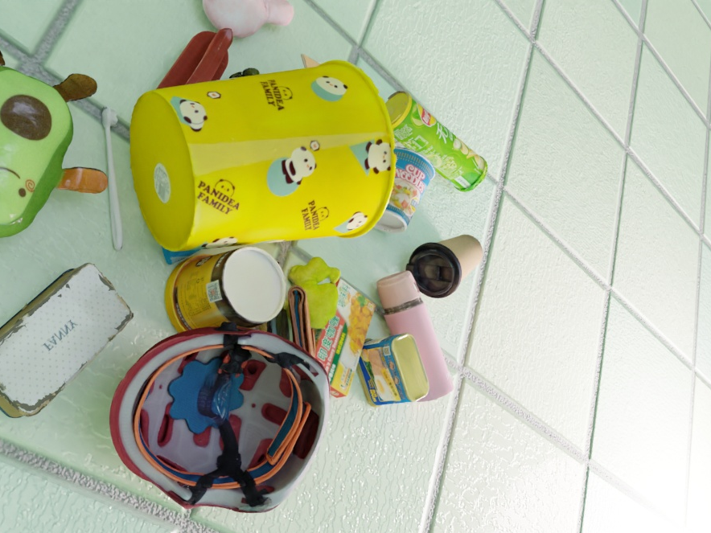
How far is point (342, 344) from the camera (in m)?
1.051
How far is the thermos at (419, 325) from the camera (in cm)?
115.0
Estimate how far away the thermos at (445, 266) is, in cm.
121.5
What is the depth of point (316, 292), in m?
1.019
